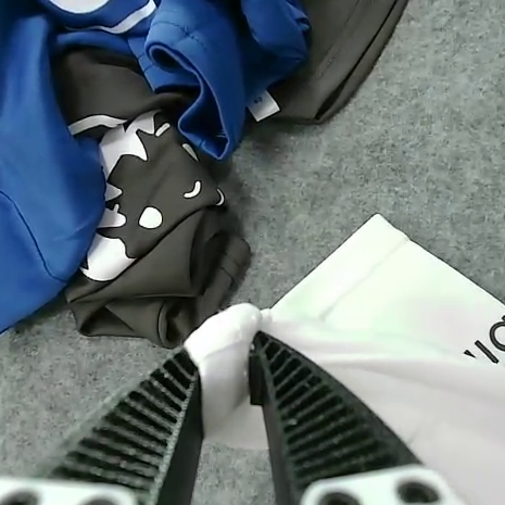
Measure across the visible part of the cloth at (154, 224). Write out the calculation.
Actual span ≈ 12.2 cm
Endpoints: (147, 86), (161, 345)
Span in the image = √((161 − 147)² + (345 − 86)²) = 259 px
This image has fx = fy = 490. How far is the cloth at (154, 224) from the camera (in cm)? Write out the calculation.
Distance = focal length × actual span / span in the image = 490 × 12.2 / 259 = 23.1 cm
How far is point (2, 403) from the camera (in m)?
0.26
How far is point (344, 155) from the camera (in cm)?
25.0
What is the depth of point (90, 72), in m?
0.23
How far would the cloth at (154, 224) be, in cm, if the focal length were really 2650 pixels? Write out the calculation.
Distance = focal length × actual span / span in the image = 2650 × 12.2 / 259 = 124.8 cm
